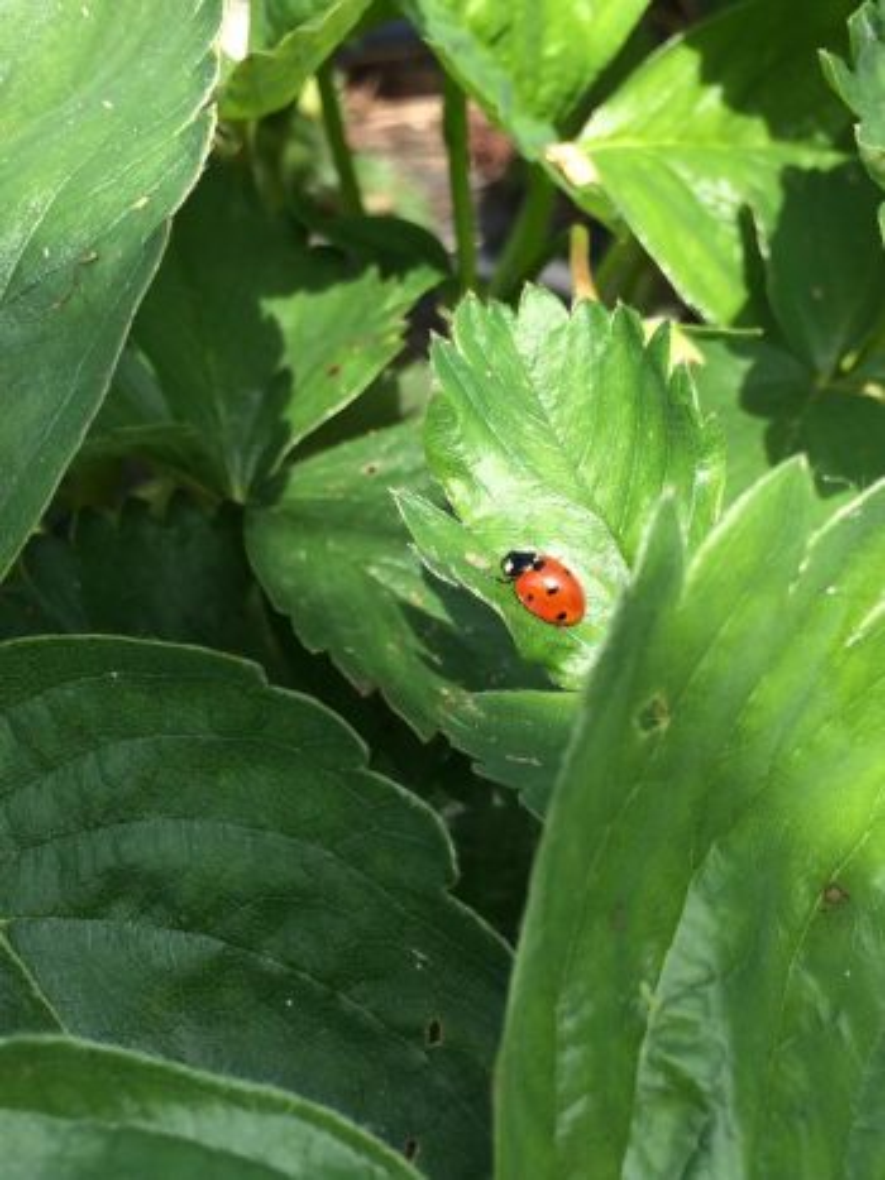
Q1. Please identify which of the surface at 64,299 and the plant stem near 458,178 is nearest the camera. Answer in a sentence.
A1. Between the surface at 64,299 and the plant stem near 458,178, the lens is nearest to the surface at 64,299.

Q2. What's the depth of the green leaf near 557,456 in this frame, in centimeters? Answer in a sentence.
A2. The z-distance from the camera to the green leaf near 557,456 is 19.0 cm.

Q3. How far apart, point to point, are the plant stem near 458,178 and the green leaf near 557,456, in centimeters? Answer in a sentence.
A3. The distance from the plant stem near 458,178 to the green leaf near 557,456 is 5.4 cm.

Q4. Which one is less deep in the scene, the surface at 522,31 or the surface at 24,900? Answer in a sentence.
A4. In the depth comparison of the surface at 522,31 and the surface at 24,900, the closer one is the surface at 24,900.

